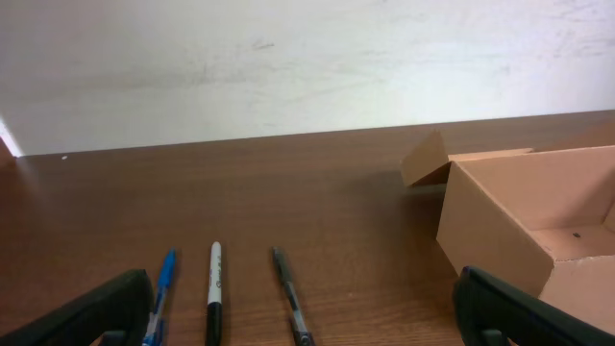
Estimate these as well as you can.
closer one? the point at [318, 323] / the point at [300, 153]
The point at [318, 323]
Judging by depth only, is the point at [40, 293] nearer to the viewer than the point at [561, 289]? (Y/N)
N
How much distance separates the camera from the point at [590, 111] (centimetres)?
63.5cm
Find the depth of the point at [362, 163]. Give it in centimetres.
50.7cm
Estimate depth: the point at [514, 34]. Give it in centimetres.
55.4cm
